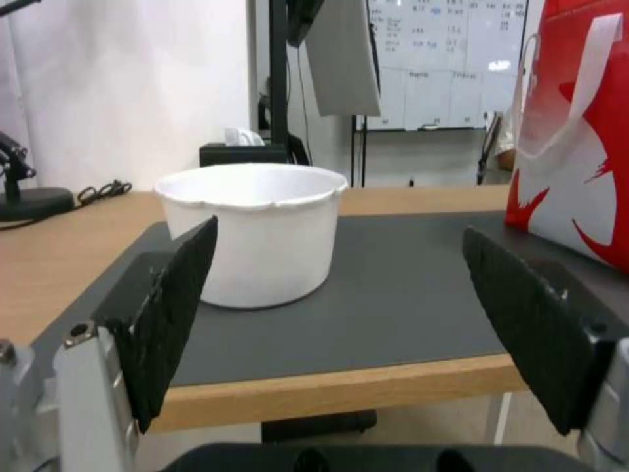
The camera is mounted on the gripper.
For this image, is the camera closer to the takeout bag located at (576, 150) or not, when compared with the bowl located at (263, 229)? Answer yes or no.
No.
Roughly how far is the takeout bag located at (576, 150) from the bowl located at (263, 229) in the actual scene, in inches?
Around 16.7 inches, point to point.
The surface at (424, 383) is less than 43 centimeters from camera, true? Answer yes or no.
Yes.
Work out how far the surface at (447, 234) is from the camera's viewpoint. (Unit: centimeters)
57.0 centimeters from the camera.
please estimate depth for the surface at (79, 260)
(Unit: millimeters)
Depth: 456 millimeters.
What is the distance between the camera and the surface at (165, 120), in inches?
The depth is 32.2 inches.
